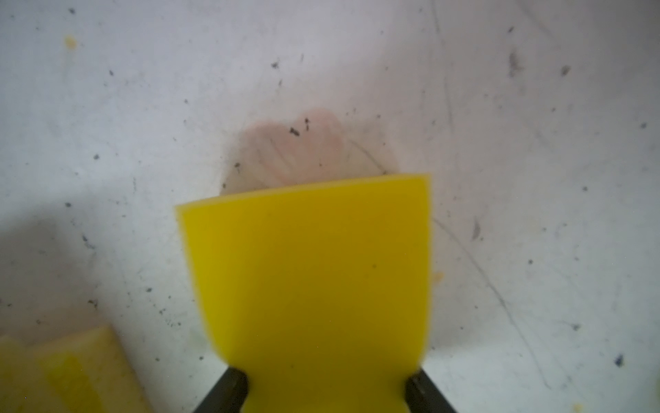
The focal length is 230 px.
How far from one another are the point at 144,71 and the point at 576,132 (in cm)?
15.9

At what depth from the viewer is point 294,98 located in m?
0.085

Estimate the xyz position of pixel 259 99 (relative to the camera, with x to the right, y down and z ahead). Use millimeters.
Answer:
(-24, -40, 85)

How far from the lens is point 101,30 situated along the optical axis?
8.2 cm

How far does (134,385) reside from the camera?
0.354ft

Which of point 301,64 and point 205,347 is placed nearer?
point 301,64

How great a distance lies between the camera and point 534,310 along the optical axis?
0.098 m

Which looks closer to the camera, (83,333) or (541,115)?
(541,115)

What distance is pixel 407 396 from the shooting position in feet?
0.212

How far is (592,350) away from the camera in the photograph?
0.331ft

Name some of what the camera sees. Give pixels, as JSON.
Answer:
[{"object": "yellow sponge", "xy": [307, 271]}]

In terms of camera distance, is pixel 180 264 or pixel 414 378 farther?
pixel 180 264

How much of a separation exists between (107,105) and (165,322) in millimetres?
86

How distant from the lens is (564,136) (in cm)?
8.5

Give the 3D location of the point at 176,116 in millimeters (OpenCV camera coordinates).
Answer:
(-56, -35, 87)

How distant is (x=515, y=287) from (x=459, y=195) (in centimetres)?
4.5

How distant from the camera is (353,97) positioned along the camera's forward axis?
8.4cm

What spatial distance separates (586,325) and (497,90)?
0.329ft
